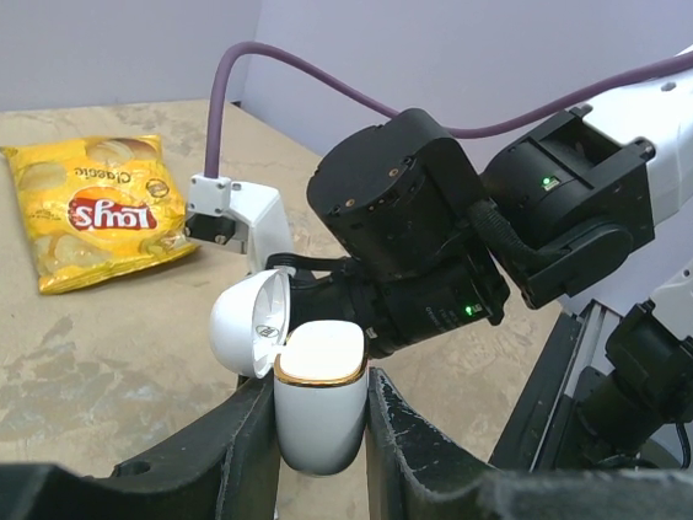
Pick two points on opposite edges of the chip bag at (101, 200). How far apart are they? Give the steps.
Real size ≈ 15.9 cm
Opposite edges: (24, 222), (172, 181)
Size in the image = √((172 - 24)² + (222 - 181)²) = 154 px
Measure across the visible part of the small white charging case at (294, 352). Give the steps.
Real size ≈ 4.8 cm
Opposite edges: (245, 279), (358, 447)
Size in the image = √((358 - 245)² + (447 - 279)²) = 202 px
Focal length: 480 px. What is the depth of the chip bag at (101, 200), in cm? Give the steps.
Depth = focal length · real size / size in the image = 480 · 15.9 / 154 = 49.6 cm
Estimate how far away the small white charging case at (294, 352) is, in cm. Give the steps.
Depth = focal length · real size / size in the image = 480 · 4.8 / 202 = 11.4 cm
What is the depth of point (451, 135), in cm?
19.9
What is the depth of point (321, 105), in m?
0.845
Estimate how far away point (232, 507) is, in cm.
7.4
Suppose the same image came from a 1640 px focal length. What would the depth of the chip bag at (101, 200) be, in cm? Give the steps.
Depth = focal length · real size / size in the image = 1640 · 15.9 / 154 = 169.3 cm
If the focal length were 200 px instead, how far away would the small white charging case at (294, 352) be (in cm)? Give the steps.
Depth = focal length · real size / size in the image = 200 · 4.8 / 202 = 4.8 cm
